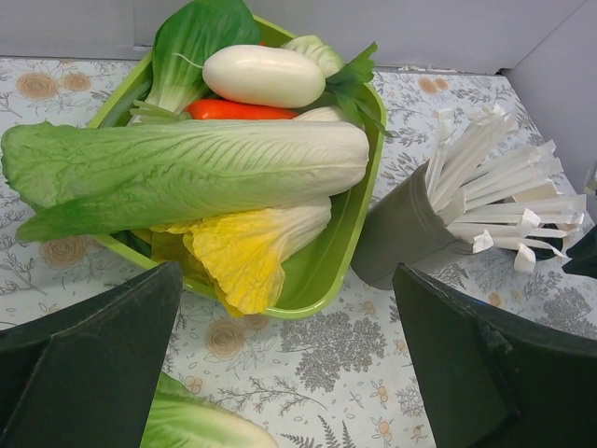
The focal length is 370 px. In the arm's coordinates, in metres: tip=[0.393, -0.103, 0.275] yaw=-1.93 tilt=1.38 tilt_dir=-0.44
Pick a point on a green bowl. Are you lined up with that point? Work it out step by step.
Green bowl: at (315, 271)
Going straight down, the gripper lands at: (200, 358)
Error right in the image: about 0.112 m
Error up in the image: about 0.095 m
Image right, in the arm's axes = (cos(yaw), sin(yaw)) = (cos(-1.93), sin(-1.93)) = (-0.352, -0.936)
Image up, in the arm's axes = (-sin(yaw), cos(yaw)) = (0.936, -0.352)
Move = error right * image right + error up * image up = 0.112 * (-0.352, -0.936) + 0.095 * (0.936, -0.352) = (0.049, -0.138) m
New position = tip + move = (0.393, -0.103) + (0.049, -0.138) = (0.442, -0.241) m
Distance to move = sqrt(0.049^2 + (-0.138)^2) = 0.146 m
Lined up (within 0.02 m)? 0.146 >= 0.02, so no
